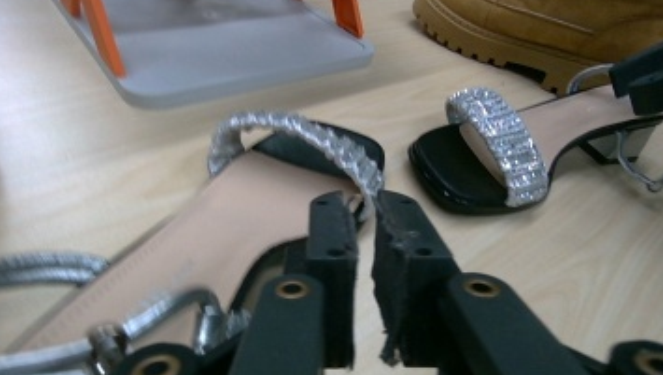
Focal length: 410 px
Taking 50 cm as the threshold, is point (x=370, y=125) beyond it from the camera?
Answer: no
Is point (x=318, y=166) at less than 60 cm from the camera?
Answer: yes
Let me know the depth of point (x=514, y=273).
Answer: 23.7 cm
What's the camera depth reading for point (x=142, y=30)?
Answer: 34.8 cm
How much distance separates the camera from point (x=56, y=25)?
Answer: 35.1 cm
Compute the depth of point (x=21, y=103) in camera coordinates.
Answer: 26.6 cm
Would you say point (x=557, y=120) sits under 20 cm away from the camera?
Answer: no
